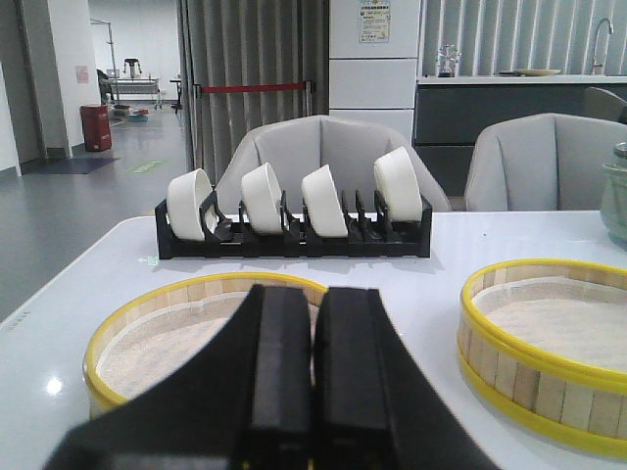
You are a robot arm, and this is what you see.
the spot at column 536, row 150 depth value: 111cm
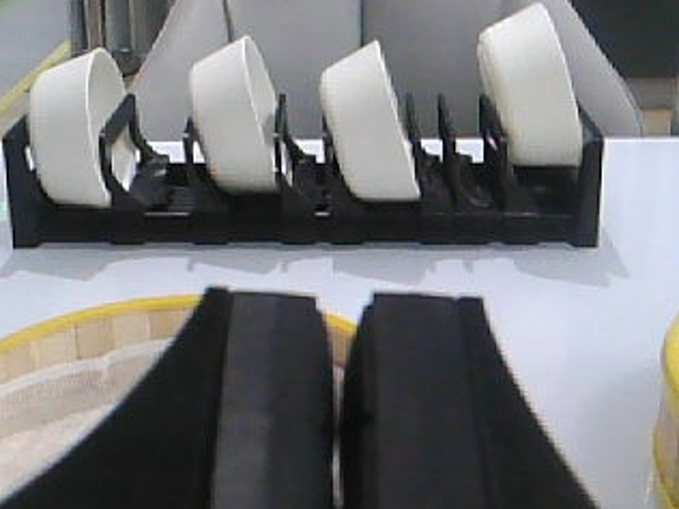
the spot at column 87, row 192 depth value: 72cm
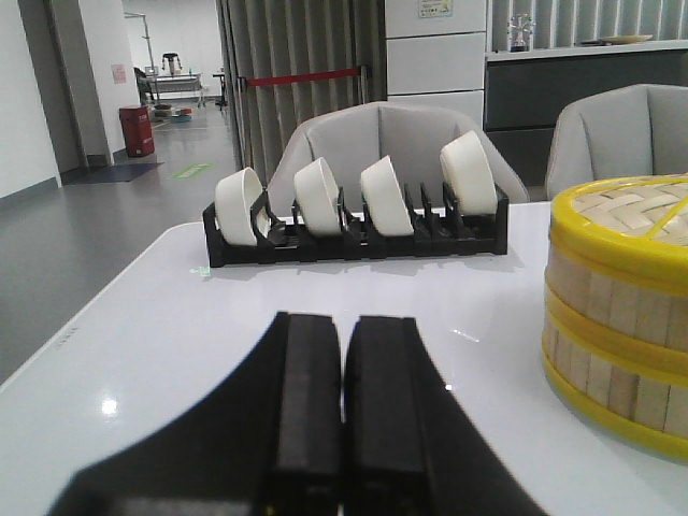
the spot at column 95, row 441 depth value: 40cm
